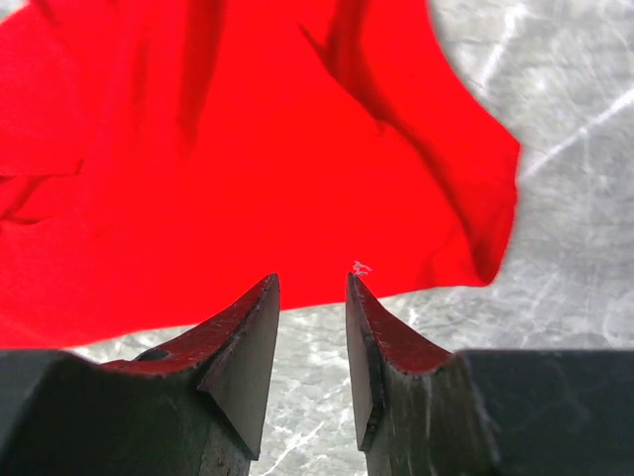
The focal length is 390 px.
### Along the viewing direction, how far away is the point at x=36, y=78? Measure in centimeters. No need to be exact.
26 cm.

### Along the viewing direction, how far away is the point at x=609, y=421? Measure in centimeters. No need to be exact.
3 cm.

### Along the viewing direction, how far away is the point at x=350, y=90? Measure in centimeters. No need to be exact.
20 cm.

